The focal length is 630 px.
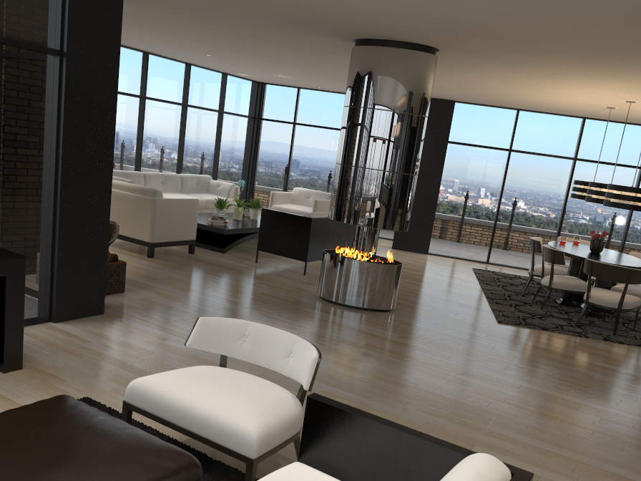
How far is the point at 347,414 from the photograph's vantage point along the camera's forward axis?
2.17 meters

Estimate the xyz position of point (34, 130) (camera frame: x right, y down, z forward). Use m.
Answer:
(-2.07, -0.79, 4.65)

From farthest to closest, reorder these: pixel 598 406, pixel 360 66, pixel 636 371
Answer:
1. pixel 360 66
2. pixel 636 371
3. pixel 598 406

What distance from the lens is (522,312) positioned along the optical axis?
7.71 m

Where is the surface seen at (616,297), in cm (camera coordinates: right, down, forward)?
(341, 66, 728)

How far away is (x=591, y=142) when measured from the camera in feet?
36.2

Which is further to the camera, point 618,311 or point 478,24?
point 618,311

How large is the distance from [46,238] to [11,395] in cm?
161

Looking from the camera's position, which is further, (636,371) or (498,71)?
(498,71)

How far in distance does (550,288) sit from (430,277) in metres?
1.86

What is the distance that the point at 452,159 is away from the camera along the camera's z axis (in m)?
11.5

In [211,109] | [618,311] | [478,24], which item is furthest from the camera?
[211,109]

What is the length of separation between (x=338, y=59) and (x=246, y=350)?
18.7ft

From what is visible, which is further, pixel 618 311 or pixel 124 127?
pixel 124 127

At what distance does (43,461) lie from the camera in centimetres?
206

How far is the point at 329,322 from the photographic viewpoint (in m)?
6.09

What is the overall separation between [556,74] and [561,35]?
77.8 inches

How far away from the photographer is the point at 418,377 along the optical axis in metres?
4.86

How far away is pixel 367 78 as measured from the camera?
21.3 feet

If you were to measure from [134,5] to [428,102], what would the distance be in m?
3.08

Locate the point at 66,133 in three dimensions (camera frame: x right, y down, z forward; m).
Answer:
(-1.89, -0.79, 4.76)

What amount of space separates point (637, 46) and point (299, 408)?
4.11 metres

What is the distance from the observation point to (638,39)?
16.2 ft
